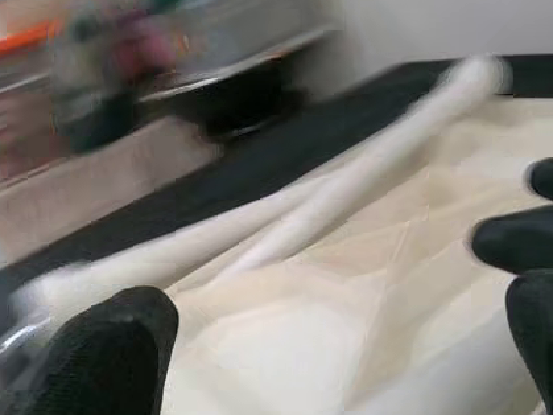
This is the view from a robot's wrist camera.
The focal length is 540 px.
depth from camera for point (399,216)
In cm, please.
47.4 centimetres
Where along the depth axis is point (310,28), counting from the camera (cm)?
104.7 centimetres
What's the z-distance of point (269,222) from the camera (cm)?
48.9 centimetres
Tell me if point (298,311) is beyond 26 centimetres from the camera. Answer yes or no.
Yes
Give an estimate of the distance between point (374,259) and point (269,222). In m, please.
0.108 metres
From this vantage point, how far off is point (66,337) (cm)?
7.8 centimetres
